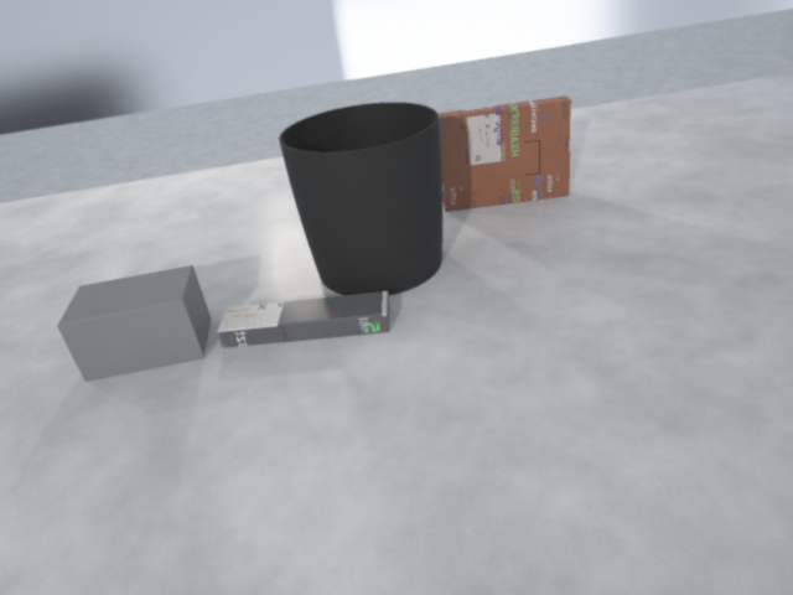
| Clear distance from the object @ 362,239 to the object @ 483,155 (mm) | 41 millimetres |
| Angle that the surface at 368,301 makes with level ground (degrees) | 0 deg |
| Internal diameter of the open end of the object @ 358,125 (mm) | 95 millimetres |
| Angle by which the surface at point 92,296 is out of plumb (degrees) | 90 deg |
